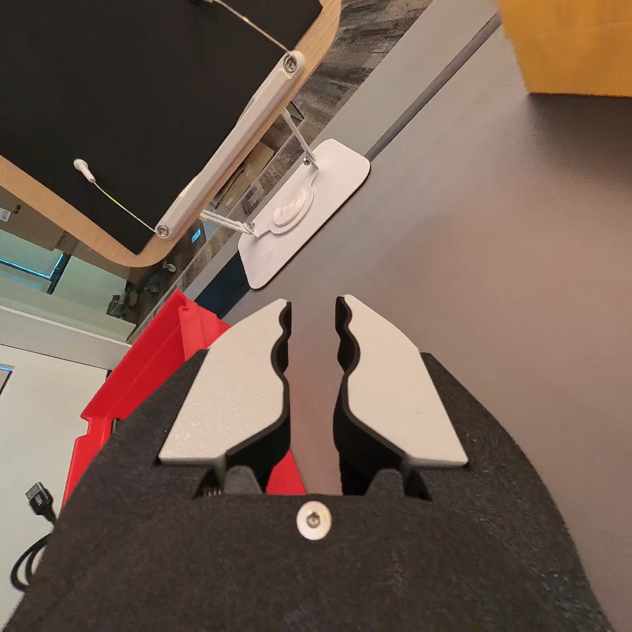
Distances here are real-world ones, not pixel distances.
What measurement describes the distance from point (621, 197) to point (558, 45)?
116 millimetres

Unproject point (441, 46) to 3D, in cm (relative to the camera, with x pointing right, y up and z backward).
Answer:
(15.5, 33.2, -35.6)

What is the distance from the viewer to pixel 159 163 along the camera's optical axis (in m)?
0.277

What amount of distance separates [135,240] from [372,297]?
0.845ft

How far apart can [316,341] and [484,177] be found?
0.208m

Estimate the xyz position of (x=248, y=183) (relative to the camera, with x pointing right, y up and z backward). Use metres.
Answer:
(-0.629, 1.240, -2.699)

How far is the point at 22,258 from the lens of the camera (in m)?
3.393

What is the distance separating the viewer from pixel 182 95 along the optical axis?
256mm

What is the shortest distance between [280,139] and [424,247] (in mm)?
2865

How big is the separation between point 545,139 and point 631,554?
0.860ft

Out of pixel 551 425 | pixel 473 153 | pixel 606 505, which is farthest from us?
pixel 473 153

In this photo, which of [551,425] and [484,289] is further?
[484,289]

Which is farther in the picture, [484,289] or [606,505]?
[484,289]

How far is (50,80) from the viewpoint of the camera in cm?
24.8

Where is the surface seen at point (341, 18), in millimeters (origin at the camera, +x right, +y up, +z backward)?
(246, 2902, -2833)

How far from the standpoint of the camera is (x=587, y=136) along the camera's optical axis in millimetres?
202

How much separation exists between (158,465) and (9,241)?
4.985 m

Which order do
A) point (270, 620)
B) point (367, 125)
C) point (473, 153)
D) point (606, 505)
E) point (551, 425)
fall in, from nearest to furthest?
point (270, 620) < point (606, 505) < point (551, 425) < point (473, 153) < point (367, 125)

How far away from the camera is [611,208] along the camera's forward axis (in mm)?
176

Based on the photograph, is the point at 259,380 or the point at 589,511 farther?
the point at 589,511

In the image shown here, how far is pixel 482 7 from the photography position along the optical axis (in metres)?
0.336

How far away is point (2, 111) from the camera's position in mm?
254

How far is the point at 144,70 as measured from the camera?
24.8cm
